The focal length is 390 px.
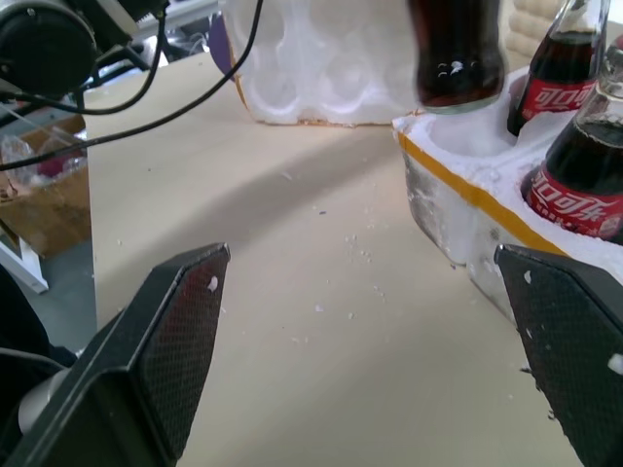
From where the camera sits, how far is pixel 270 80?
46.7 cm

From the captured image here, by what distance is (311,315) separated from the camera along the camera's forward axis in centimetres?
31.6

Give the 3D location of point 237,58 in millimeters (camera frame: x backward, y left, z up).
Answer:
(-460, 84, 210)

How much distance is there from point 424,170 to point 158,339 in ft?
0.851

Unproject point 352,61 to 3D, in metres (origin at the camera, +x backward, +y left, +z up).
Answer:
(-0.433, -0.052, 0.194)

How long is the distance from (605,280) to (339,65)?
41.9 cm

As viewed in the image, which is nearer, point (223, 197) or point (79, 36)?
point (79, 36)

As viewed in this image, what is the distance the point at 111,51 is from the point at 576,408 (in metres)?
0.348

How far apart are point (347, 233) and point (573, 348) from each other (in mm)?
302

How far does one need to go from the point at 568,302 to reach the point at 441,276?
10.21 inches

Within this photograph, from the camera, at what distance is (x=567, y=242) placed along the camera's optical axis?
202 millimetres

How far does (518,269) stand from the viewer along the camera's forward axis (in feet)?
0.299

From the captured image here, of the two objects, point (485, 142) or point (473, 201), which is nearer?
point (473, 201)

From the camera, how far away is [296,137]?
0.506 m

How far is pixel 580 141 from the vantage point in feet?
0.641

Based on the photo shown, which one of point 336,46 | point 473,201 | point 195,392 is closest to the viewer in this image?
point 195,392

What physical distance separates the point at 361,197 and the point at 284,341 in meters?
0.174

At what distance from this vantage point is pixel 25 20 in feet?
0.790

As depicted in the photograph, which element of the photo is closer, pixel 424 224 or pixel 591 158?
pixel 591 158

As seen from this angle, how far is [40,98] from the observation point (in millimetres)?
269

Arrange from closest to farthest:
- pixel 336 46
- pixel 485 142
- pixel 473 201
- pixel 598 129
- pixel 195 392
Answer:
pixel 195 392 → pixel 598 129 → pixel 473 201 → pixel 485 142 → pixel 336 46

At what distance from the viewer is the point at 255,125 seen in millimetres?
543

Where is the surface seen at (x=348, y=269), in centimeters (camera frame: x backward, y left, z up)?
(-34.3, -3.8, -3.2)
